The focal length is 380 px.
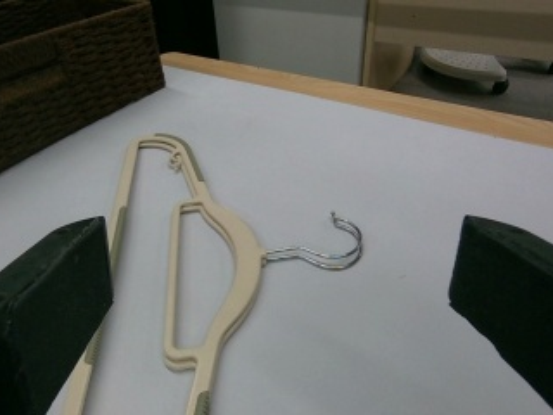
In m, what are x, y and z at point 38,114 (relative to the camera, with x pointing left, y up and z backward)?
(0.277, 0.108, -0.414)

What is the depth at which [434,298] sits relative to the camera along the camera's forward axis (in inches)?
10.29

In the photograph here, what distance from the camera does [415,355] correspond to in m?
0.232

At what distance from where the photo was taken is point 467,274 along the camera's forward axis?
0.094 metres

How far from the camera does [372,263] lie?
0.939 ft

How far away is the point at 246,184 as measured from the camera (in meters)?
0.366

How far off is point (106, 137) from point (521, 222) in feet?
1.435

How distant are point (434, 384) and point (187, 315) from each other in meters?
0.158

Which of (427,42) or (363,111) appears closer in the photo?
(363,111)

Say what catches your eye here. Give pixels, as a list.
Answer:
- flat hanger (213, 232)

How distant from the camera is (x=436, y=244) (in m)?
0.297

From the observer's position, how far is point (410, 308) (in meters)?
0.256

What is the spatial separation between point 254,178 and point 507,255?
0.983 ft

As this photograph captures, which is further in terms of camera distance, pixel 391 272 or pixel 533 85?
pixel 533 85

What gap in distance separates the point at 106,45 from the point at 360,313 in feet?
1.421

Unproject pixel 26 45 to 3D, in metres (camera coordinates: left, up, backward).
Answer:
(0.268, 0.174, -0.379)

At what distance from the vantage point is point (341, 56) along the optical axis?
59.86 inches

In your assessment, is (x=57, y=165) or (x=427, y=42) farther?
(x=427, y=42)
